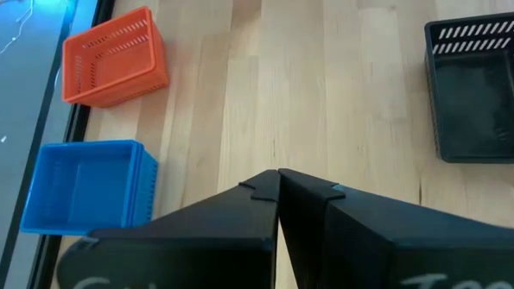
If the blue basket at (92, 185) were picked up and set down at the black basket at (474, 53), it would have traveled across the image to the right.
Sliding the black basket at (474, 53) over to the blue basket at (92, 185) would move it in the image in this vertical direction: down.
